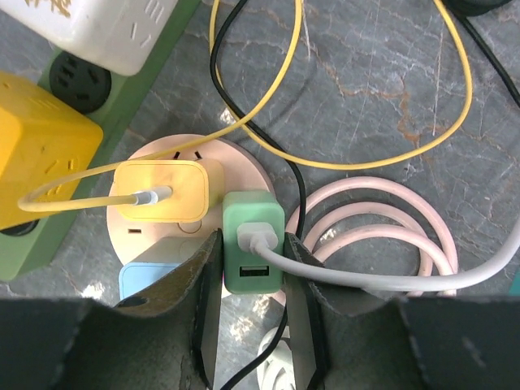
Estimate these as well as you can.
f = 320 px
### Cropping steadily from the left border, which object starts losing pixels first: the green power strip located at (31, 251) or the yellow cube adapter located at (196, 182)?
the green power strip

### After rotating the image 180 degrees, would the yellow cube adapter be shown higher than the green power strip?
no

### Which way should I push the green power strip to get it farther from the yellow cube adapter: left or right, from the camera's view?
left

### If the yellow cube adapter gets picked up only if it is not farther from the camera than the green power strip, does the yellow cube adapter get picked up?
yes

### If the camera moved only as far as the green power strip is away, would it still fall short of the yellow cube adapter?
no

